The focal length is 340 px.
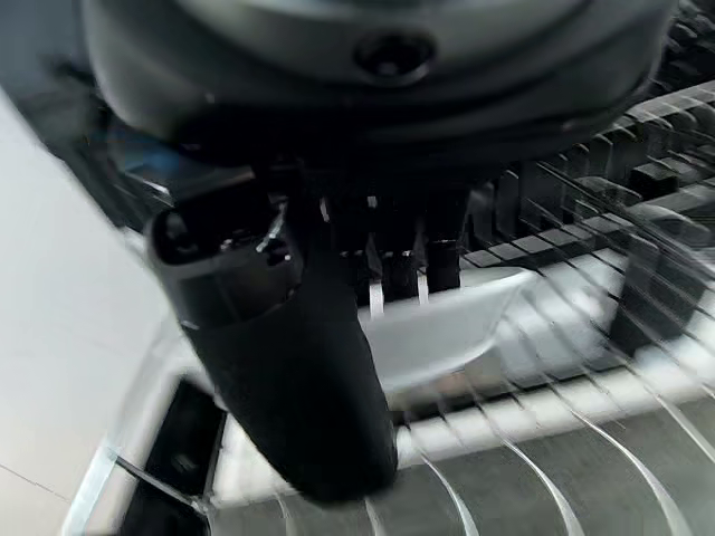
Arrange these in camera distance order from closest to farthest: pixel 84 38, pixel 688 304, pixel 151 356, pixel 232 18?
pixel 232 18 → pixel 84 38 → pixel 688 304 → pixel 151 356

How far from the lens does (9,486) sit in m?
0.42

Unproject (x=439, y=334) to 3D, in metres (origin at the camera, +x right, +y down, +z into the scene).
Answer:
(0.032, 0.020, 0.128)

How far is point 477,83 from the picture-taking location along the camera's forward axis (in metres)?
0.04

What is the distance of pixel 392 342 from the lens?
0.13m

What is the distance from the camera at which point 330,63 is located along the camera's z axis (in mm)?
41

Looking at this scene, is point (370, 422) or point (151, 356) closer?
point (370, 422)

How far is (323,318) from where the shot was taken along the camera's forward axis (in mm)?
64

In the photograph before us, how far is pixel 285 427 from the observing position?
0.237 feet

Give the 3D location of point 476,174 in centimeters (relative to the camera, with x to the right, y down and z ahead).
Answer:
(2.2, -2.0, 6.2)

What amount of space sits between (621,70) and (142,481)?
25.8cm

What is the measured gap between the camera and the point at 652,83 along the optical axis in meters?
0.24

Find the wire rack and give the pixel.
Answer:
[581, 446]

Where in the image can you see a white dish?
(448, 329)

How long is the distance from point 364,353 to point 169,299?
0.04m

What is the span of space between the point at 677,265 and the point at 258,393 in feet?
0.99

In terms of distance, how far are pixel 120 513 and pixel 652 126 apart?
1.389ft

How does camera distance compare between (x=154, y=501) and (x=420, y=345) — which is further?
(x=154, y=501)

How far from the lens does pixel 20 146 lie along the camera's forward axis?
0.21 metres
